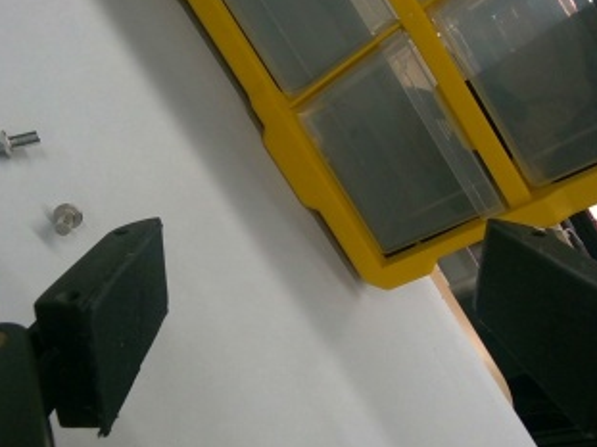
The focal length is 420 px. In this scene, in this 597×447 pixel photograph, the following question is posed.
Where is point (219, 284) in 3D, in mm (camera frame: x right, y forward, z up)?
(-36, 190, -28)

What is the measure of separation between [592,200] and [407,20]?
0.443 feet

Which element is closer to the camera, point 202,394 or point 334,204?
point 202,394

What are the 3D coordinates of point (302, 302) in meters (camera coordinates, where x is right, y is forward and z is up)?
(0.002, 0.235, -0.044)

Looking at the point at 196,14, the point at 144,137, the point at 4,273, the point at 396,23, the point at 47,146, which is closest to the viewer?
the point at 4,273

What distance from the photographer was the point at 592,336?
2.91 inches

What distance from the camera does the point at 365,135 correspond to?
0.846 feet

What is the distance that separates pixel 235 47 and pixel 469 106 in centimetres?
14.5

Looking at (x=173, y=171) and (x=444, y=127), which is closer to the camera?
(x=173, y=171)

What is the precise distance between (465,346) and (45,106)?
0.41m

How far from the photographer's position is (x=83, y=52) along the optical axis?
7.27 inches

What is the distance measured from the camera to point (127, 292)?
0.07m

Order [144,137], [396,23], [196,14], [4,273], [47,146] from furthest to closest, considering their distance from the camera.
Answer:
[196,14] → [396,23] → [144,137] → [47,146] → [4,273]

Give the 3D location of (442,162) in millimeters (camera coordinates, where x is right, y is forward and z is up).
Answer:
(83, 246, 36)

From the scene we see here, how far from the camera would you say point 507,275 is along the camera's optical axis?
93 millimetres

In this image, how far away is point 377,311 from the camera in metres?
0.30

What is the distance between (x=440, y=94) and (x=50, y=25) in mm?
195

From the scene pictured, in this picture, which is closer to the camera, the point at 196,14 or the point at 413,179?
the point at 413,179

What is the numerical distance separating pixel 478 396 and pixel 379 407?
191 millimetres

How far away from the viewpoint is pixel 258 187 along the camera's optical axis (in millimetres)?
250

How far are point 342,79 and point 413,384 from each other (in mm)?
212

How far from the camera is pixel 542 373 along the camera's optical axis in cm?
8.5

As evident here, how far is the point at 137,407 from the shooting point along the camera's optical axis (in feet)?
0.45
